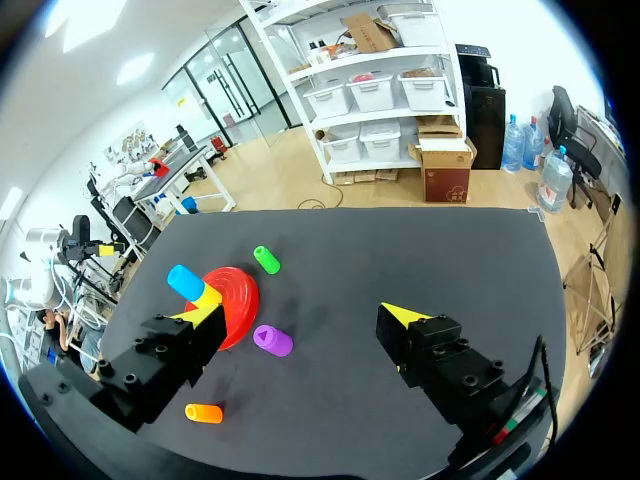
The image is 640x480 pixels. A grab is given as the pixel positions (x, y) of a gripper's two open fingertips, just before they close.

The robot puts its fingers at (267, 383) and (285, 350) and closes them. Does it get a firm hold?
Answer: No

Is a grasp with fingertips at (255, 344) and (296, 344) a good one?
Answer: Yes

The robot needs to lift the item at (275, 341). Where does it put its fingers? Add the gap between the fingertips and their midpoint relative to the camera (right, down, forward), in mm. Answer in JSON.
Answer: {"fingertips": [[267, 358], [284, 325]], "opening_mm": 55, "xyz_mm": [-45, 150, 263]}

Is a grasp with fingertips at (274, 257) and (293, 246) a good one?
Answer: No

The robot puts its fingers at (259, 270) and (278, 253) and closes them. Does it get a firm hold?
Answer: Yes

